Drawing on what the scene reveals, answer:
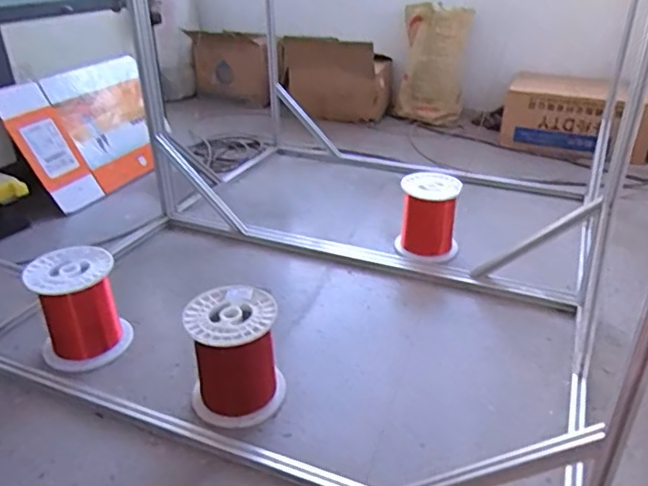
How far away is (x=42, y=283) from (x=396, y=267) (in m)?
0.999

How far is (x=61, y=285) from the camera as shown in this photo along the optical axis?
1293mm

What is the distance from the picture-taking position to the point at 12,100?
1997mm

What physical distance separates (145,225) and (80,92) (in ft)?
2.153

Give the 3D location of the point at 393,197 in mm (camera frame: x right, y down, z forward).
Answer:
(275, -178, 2174)

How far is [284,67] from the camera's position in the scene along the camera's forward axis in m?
2.834

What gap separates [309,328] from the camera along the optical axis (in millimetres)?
1512

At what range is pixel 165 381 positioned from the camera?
52.71 inches

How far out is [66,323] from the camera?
1.324 m

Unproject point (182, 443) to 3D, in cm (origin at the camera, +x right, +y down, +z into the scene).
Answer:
(-28.9, 41.2, 115.0)

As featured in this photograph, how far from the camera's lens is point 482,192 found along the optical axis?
6.917ft

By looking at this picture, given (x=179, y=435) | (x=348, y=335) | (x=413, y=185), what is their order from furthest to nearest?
(x=413, y=185), (x=348, y=335), (x=179, y=435)

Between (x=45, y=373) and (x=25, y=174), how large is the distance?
110.5 cm

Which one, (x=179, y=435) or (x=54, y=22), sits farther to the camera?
(x=54, y=22)

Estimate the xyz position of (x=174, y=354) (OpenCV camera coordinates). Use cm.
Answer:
(-37.3, 27.8, 140.7)

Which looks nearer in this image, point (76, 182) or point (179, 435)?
point (179, 435)

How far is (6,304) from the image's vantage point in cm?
156.2

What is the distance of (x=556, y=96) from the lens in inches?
96.59

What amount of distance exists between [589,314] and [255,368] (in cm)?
80.2

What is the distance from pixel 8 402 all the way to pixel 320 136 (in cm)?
175.4

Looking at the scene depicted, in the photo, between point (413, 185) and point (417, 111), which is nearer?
point (413, 185)

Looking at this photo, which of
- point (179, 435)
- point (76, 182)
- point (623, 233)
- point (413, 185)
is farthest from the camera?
point (76, 182)

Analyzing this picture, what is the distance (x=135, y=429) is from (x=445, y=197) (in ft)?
3.517
